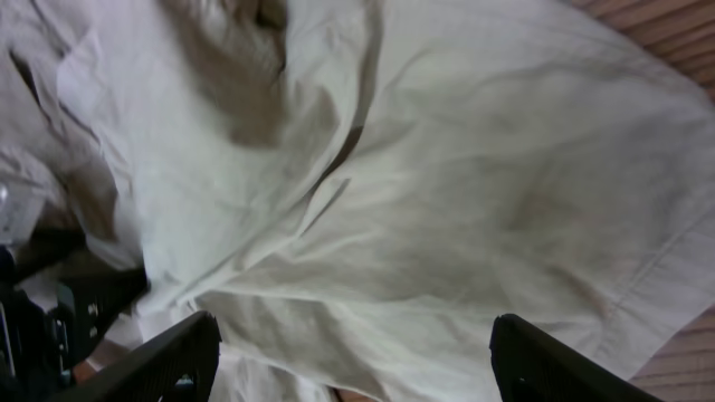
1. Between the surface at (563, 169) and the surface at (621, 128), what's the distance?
About 2.9 centimeters.
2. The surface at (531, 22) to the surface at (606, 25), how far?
About 3.0 centimeters.
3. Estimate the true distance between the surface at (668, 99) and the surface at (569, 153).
About 4.2 centimeters.
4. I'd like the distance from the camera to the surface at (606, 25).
About 15.4 centimeters.
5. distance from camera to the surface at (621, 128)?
About 16.1 centimeters.
